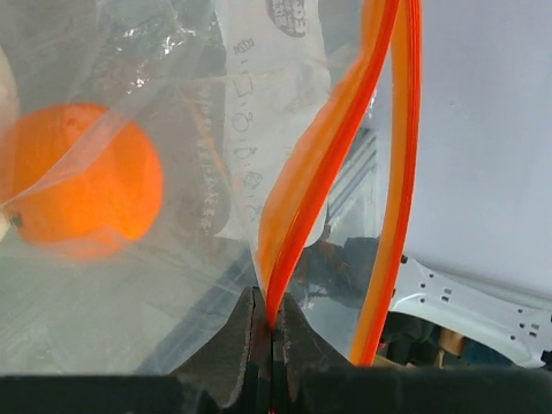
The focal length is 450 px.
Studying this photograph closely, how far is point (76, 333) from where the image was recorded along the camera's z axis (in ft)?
1.150

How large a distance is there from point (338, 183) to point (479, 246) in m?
0.308

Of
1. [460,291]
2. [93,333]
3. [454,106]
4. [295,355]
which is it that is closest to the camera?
[295,355]

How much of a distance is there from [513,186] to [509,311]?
0.286 m

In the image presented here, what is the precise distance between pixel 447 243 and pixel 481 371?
2.913ft

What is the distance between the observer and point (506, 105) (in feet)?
2.238

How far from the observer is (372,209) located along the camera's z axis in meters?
0.917

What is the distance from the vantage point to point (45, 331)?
12.80 inches

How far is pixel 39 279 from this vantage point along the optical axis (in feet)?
1.030

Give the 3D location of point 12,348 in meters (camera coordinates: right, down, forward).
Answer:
(-0.183, 0.098, 0.305)

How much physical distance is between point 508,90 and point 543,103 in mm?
50

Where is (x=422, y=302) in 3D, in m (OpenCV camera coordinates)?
(0.174, 0.114, 0.528)

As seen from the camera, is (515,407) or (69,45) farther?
(69,45)

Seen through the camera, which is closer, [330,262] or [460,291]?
[460,291]

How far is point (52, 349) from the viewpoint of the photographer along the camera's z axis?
33.4cm

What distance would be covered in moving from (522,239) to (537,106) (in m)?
0.236

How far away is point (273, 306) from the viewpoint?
116 mm

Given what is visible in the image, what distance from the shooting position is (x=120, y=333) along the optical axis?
391mm

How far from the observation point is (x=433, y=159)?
31.18 inches

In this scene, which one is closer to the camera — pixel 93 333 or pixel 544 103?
pixel 93 333

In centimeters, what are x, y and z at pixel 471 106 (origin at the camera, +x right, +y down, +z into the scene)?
(30.5, -15.5, 71.0)

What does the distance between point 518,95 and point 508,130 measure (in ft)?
0.186

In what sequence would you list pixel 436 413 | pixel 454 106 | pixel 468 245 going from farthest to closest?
pixel 468 245 > pixel 454 106 > pixel 436 413
